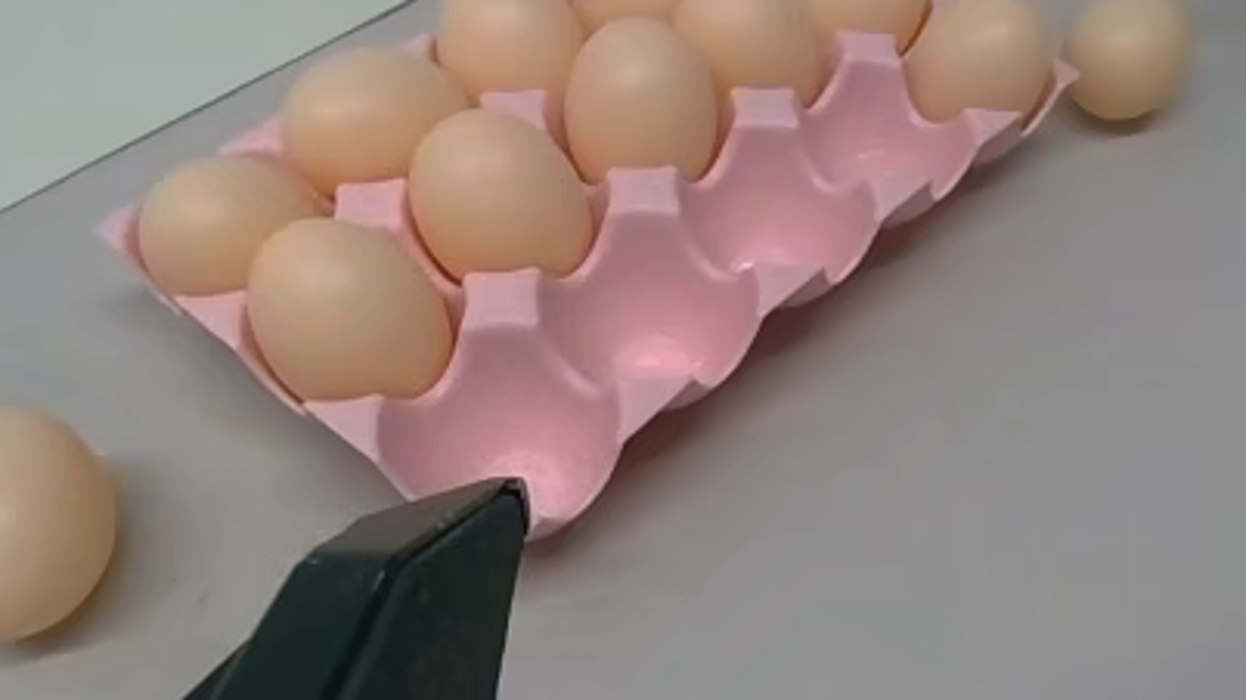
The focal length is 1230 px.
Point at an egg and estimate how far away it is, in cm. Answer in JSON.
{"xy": [351, 323], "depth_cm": 24.9}
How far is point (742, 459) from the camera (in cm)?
27.6
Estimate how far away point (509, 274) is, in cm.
26.4
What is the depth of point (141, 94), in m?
0.338
